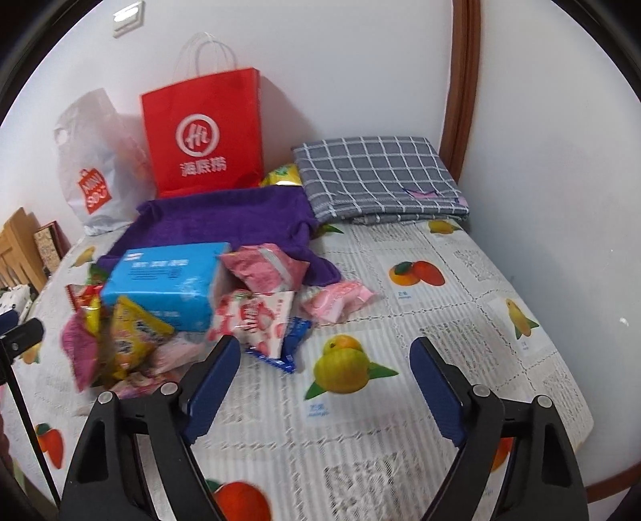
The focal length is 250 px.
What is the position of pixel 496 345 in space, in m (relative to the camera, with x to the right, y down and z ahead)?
(0.196, 0.083, 0.224)

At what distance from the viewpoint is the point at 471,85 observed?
0.39 metres

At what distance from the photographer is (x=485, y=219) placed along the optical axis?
0.49 metres

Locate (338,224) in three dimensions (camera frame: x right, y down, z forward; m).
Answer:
(0.021, -0.079, 0.399)

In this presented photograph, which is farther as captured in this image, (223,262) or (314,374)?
(223,262)

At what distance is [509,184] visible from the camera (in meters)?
0.39

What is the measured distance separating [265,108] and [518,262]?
635mm

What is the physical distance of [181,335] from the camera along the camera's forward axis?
231mm

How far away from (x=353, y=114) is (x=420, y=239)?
33.4 cm

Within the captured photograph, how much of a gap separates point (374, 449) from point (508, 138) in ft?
1.92

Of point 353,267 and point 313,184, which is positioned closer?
point 353,267

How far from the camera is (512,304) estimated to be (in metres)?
0.27

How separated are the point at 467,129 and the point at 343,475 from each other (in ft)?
2.28

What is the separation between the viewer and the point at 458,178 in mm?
560

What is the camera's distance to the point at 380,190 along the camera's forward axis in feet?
1.44

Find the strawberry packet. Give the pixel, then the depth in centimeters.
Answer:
(257,317), 21.7 centimeters

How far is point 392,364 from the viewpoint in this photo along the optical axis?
0.718ft

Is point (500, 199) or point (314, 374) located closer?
point (314, 374)
